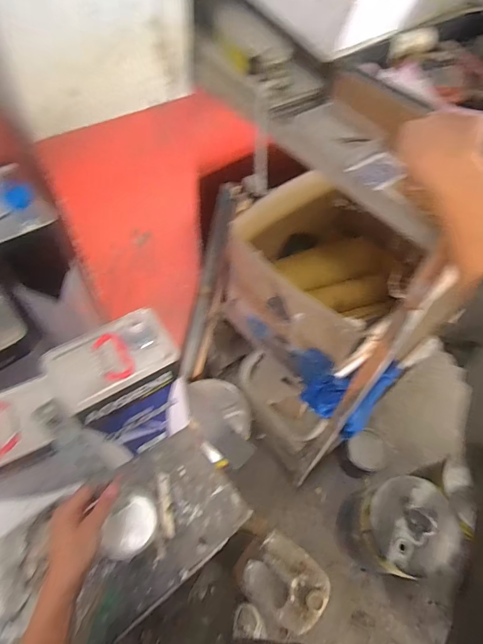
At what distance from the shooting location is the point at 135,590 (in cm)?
60.9

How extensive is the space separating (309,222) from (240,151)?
400 millimetres

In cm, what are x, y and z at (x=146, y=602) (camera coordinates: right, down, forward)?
(-14.7, 43.2, 60.7)

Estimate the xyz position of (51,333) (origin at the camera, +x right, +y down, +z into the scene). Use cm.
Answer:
(-33.1, 2.0, 68.7)

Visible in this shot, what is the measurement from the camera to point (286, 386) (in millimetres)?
1295

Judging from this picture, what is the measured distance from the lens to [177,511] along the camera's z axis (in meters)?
0.679

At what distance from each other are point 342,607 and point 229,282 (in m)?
1.156

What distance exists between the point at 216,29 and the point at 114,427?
0.628 metres

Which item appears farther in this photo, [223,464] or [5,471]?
[223,464]

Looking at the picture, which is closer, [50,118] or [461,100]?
[50,118]

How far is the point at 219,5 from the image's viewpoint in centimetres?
59.4

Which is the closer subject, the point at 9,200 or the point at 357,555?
the point at 9,200

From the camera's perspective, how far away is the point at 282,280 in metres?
0.786

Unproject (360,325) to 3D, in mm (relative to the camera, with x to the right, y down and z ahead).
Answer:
(215, 6, 706)

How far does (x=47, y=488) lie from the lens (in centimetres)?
66.3

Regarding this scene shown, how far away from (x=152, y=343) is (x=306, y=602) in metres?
0.881

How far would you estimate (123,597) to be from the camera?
1.988 ft

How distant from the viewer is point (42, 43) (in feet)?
1.579

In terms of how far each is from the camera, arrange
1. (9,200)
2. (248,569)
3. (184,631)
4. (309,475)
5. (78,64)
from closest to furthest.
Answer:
(78,64) < (9,200) < (248,569) < (184,631) < (309,475)

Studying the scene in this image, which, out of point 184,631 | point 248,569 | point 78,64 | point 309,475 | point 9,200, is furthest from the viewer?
point 309,475

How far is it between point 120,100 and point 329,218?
0.721 meters

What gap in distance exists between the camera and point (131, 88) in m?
0.598

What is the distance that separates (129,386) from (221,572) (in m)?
1.088
